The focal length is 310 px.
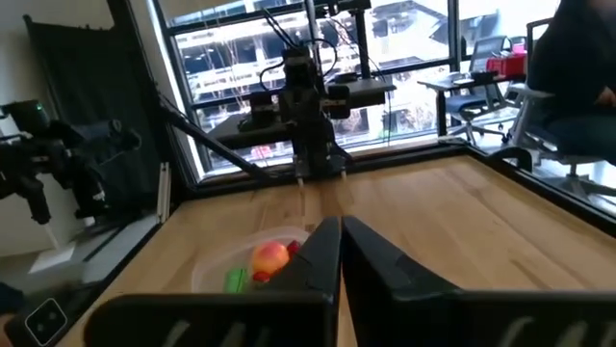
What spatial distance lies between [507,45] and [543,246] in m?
3.29

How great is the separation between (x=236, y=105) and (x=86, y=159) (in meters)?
2.79

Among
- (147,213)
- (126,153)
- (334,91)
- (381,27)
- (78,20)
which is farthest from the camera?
(381,27)

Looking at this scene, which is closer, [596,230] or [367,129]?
[596,230]

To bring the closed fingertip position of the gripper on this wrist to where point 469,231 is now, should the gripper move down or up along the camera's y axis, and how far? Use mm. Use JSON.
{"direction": "down", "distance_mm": 67}

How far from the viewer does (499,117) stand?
9.192 ft

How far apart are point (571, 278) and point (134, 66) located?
0.85m

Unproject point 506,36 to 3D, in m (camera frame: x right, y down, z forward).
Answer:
(1.919, -1.366, 3.037)

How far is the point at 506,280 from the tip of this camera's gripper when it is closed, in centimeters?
35.1

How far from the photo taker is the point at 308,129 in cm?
74.7

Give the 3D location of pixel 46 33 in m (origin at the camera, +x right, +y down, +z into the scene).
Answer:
(-1.981, -1.060, 2.308)

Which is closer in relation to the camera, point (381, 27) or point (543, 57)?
point (543, 57)

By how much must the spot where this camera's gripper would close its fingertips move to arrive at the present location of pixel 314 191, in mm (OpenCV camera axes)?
(-4, 19, 614)

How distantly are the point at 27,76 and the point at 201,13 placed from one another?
1.63 meters

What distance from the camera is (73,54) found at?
2405mm

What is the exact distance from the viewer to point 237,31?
3.20 m

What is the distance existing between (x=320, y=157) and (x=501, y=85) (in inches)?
93.43

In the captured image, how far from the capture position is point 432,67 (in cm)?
332.1

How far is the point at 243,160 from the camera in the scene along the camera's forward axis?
0.80m

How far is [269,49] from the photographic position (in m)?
3.23

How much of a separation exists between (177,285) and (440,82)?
2396 mm

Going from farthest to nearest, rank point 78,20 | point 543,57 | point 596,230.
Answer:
1. point 78,20
2. point 543,57
3. point 596,230

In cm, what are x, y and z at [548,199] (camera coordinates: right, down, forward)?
(39.3, 3.9, 51.3)

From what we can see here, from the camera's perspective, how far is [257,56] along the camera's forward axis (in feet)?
10.69

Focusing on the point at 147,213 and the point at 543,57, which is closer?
the point at 147,213

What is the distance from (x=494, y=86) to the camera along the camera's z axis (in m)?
2.55

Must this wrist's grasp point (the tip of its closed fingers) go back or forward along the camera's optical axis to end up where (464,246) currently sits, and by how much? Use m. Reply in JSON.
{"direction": "forward", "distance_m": 0.328}
